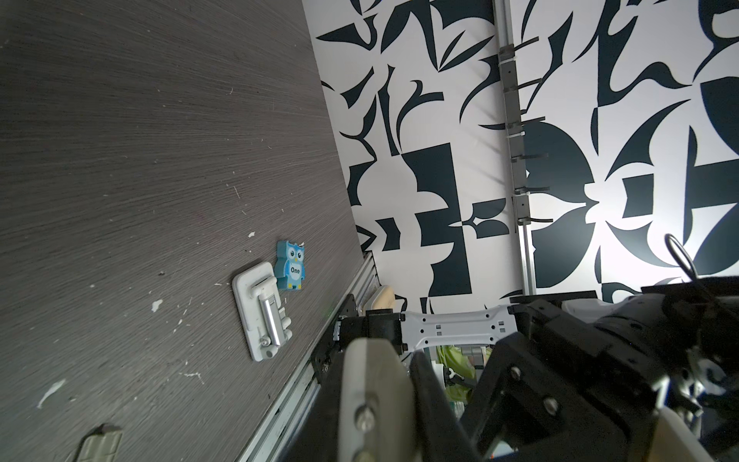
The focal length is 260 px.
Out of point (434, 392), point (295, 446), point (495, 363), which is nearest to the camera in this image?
point (295, 446)

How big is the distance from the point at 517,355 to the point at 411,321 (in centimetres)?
32.9

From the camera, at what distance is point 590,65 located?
0.575 meters

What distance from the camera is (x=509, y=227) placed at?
70.6cm

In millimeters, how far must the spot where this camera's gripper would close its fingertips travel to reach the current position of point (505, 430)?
127

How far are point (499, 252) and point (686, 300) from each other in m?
0.572

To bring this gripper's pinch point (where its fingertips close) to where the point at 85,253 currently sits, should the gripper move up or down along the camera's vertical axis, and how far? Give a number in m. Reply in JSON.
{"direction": "up", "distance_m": 0.027}

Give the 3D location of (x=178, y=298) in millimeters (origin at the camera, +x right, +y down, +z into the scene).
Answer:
(-200, 73, 256)

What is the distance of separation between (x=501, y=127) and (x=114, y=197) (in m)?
0.709

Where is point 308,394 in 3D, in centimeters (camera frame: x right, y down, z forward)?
(-11.6, 26.7, 42.5)

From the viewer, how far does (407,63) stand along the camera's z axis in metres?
0.658

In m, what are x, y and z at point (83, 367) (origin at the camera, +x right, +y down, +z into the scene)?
(-0.216, 0.100, 0.189)

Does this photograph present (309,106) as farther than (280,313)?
Yes

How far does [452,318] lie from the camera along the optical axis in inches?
17.96

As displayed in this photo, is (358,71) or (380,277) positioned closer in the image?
(358,71)

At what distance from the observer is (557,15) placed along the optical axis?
22.28 inches

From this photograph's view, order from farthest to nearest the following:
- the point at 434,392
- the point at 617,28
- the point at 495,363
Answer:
the point at 617,28, the point at 495,363, the point at 434,392

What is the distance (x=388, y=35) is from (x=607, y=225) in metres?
0.709

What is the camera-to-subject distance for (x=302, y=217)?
48.6cm

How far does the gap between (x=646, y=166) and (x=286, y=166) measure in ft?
2.614

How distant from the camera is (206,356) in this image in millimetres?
276

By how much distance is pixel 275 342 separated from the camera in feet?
1.126

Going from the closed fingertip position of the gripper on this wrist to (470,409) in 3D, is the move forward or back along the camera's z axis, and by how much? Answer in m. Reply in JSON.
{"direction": "forward", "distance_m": 0.046}

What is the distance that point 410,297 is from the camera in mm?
833

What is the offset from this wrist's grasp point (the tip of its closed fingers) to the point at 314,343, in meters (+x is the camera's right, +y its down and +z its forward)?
(-0.115, 0.156, 0.371)

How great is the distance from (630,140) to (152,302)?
895 mm
